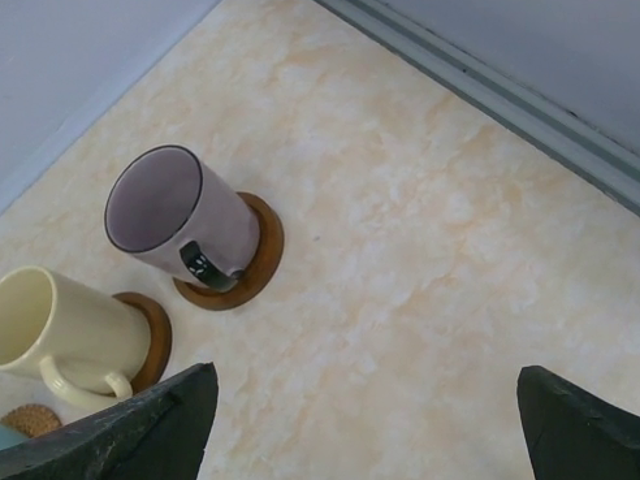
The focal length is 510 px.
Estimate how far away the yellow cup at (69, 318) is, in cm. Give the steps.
Real span ≈ 7.5 cm
Endpoints: (43, 380), (84, 286)
Span in the image = √((84 - 43)² + (380 - 286)²) = 103 px
Depth = focal length × real span / span in the image = 510 × 7.5 / 103 = 37.1 cm
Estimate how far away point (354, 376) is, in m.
0.38
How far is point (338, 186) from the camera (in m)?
0.44
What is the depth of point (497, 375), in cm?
34.2
